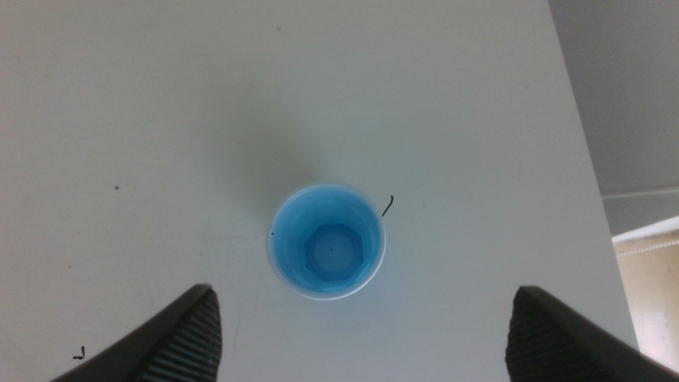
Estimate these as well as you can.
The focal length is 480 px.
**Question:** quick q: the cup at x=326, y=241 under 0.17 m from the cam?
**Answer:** No.

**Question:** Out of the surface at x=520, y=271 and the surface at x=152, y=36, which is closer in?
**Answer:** surface at x=520, y=271

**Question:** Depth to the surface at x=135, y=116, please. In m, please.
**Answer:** 0.400

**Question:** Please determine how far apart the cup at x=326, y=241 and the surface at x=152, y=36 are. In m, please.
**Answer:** 0.235

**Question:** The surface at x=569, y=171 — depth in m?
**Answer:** 0.371

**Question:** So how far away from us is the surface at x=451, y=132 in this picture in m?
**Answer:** 0.384

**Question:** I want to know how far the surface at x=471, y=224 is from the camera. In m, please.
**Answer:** 0.365

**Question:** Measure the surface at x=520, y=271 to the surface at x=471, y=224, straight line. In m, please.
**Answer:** 0.048

